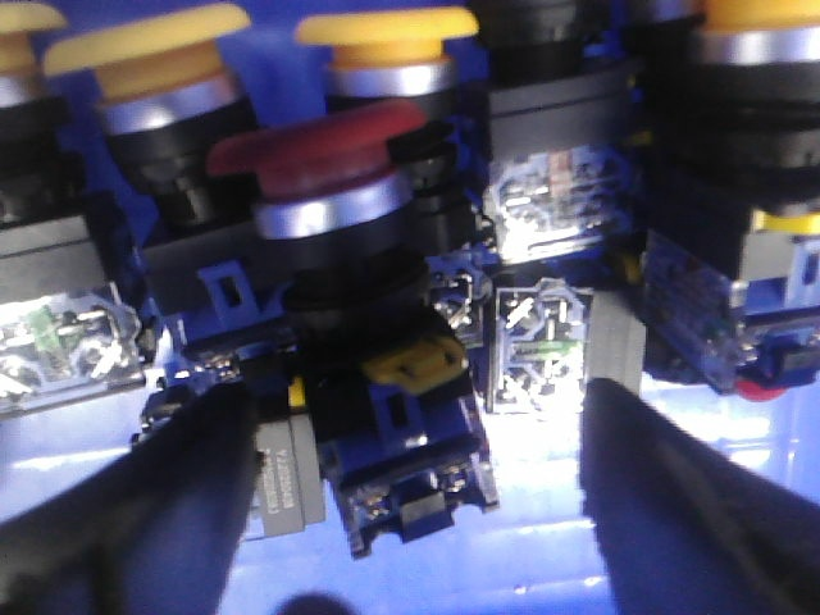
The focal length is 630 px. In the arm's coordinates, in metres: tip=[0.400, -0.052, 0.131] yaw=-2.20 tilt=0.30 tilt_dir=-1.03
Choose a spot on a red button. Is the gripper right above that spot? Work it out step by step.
Red button: pixel (322, 142)
Where the gripper would land: (401, 442)
Gap right in the picture ~ -0.018 m
Gap up in the picture ~ 0.056 m
Picture right, in the arm's axes = (cos(yaw), sin(yaw)) = (cos(-2.20), sin(-2.20)) = (-0.589, -0.808)
Picture up, in the arm's axes = (-sin(yaw), cos(yaw)) = (0.808, -0.589)
Move = gap right * picture right + gap up * picture up = -0.018 * (-0.589, -0.808) + 0.056 * (0.808, -0.589) = (0.056, -0.018) m
Target = tip + move = (0.400, -0.052) + (0.056, -0.018) = (0.456, -0.070) m
Distance to move = sqrt(0.056**2 + (-0.018)**2) = 0.059 m
Lined up (within 0.02 m)? 0.059 >= 0.02, so no
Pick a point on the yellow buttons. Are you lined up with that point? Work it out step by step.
Yellow buttons: pixel (386, 31)
Where the gripper would land: (401, 442)
Gap right in the picture ~ -0.006 m
Gap up in the picture ~ 0.080 m
Picture right, in the arm's axes = (cos(yaw), sin(yaw)) = (cos(-2.20), sin(-2.20)) = (-0.589, -0.808)
Picture up, in the arm's axes = (-sin(yaw), cos(yaw)) = (0.808, -0.589)
Move = gap right * picture right + gap up * picture up = -0.006 * (-0.589, -0.808) + 0.080 * (0.808, -0.589) = (0.068, -0.042) m
Target = tip + move = (0.400, -0.052) + (0.068, -0.042) = (0.468, -0.094) m
Distance to move = sqrt(0.068**2 + (-0.042)**2) = 0.080 m
Lined up (within 0.02 m)? 0.080 >= 0.02, so no
